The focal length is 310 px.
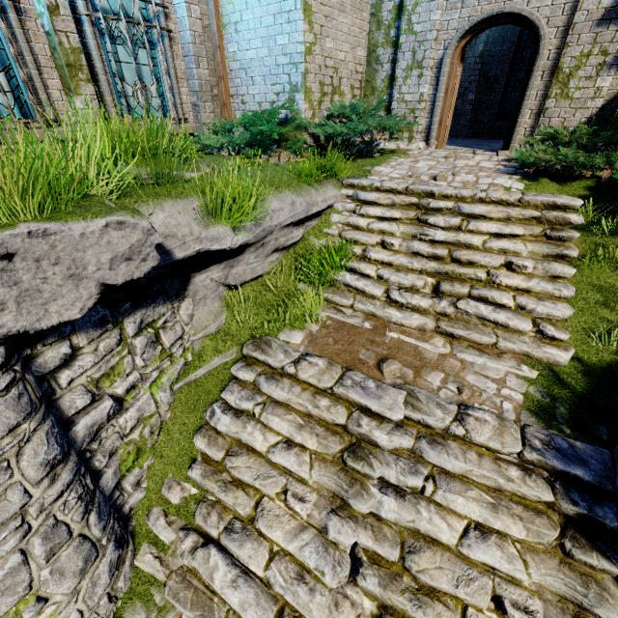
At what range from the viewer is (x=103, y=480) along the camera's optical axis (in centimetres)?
377

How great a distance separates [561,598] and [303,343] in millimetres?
3971

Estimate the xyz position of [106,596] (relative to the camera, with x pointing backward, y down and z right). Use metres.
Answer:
(-3.48, 3.24, -2.28)

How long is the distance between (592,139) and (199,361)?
843 centimetres

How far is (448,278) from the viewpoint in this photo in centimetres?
542

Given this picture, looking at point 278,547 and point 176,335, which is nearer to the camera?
point 278,547

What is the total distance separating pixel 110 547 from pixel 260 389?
8.11 ft

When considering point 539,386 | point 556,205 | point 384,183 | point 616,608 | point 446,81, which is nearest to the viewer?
point 616,608

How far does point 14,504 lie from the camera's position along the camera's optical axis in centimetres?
276

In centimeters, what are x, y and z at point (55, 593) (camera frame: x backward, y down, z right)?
(-305, 281, -250)

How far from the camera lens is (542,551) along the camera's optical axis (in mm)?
3154

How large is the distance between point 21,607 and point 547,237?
8.23 meters

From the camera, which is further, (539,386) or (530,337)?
(530,337)

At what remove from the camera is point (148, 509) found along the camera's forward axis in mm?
4234

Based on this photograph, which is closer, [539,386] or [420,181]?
[539,386]

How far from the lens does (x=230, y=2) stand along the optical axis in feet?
25.7

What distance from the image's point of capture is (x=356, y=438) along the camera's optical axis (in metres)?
4.04

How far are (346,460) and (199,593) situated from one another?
2277 mm

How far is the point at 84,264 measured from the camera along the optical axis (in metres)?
2.77

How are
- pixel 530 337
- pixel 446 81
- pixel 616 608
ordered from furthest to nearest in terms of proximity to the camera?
pixel 446 81 → pixel 530 337 → pixel 616 608

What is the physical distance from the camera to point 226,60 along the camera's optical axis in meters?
8.62

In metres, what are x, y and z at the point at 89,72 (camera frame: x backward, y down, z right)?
(-6.27, -4.79, -4.46)

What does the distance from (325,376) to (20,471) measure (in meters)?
3.33
